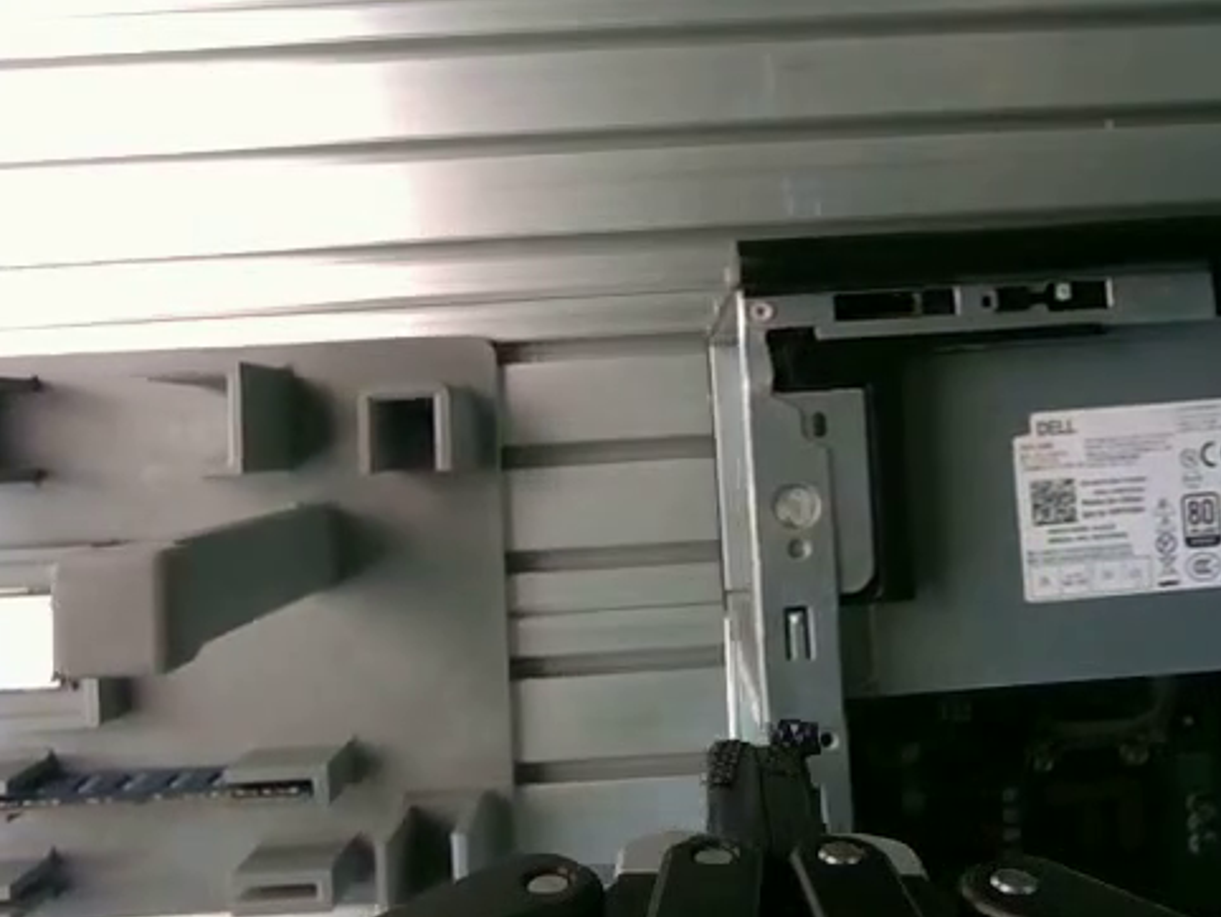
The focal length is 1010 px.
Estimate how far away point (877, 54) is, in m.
0.390
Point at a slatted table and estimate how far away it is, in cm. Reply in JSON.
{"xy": [649, 24], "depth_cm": 38.9}
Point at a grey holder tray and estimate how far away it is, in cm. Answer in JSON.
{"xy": [393, 609], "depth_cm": 37.3}
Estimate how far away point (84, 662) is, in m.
0.233
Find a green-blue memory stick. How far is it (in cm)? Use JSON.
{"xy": [107, 781], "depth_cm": 35.8}
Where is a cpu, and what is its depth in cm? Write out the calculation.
Location: (8, 639)
Edges: (13, 596), (13, 690)
Size in the image = 690 − 596 = 94 px
Real size ≈ 3.4 cm
Distance from the camera = focal length × real size / size in the image = 1010 × 3.4 / 94 = 36.5 cm
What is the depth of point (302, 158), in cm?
38.5
